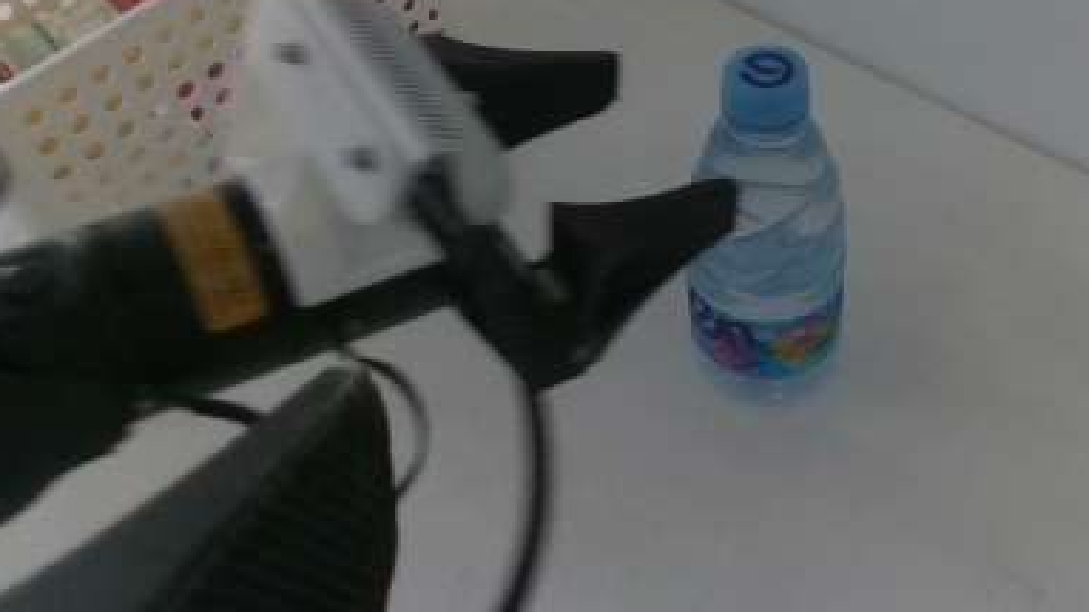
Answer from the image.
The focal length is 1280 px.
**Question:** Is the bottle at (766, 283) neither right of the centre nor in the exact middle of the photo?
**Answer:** no

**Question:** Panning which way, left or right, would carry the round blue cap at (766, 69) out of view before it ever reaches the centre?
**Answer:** left

